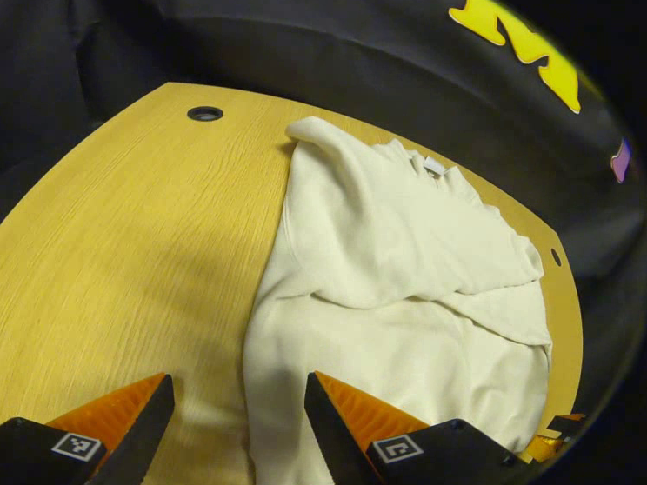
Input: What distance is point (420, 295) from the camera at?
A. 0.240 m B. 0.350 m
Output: A. 0.240 m
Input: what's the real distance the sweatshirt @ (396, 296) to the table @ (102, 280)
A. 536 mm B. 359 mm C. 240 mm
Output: C. 240 mm
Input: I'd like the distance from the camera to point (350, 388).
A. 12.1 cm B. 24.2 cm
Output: A. 12.1 cm
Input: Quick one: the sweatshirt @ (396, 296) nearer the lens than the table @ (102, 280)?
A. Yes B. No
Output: B. No
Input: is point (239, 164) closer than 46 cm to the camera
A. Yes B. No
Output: A. Yes
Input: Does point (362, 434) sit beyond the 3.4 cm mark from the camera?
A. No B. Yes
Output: B. Yes
